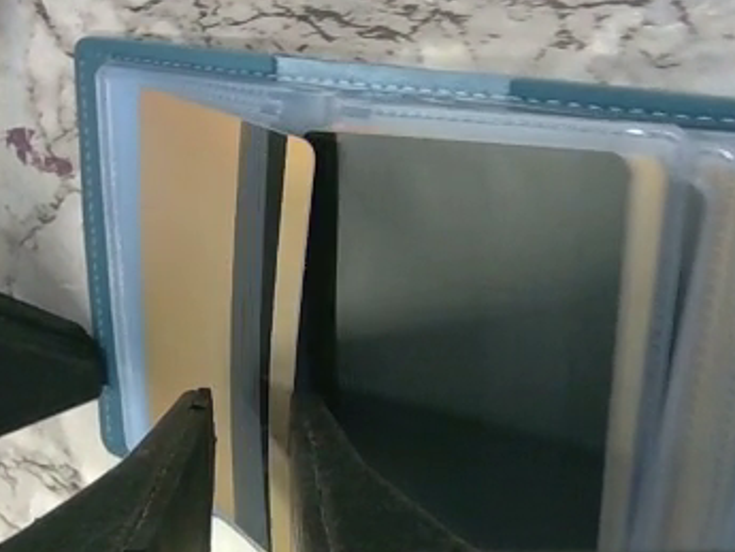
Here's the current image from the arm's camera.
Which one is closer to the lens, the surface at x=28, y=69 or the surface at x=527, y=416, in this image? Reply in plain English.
The surface at x=527, y=416 is nearer.
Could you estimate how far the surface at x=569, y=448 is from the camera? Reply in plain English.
Estimated at 11.9 centimetres.
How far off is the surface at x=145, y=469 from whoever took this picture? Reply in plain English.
It's about 10.3 centimetres away.
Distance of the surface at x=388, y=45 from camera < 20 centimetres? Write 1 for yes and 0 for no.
1
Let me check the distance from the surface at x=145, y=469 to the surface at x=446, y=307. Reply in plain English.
The distance is about 5.0 centimetres.
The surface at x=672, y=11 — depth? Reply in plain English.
Estimated at 12.0 centimetres.
